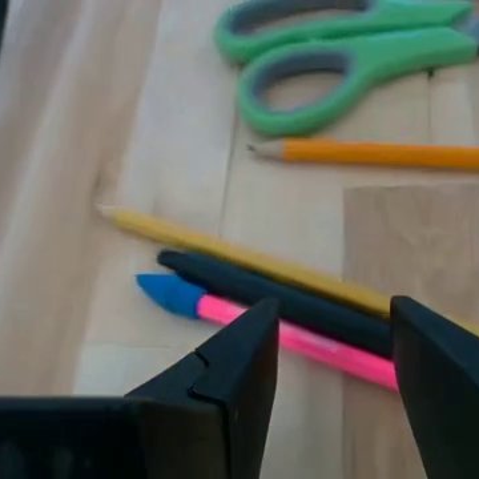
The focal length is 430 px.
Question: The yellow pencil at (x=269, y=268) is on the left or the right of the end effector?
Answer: left

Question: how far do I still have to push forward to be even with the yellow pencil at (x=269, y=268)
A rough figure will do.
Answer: ~3 centimetres

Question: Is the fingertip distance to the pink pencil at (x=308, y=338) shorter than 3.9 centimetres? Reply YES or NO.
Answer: YES

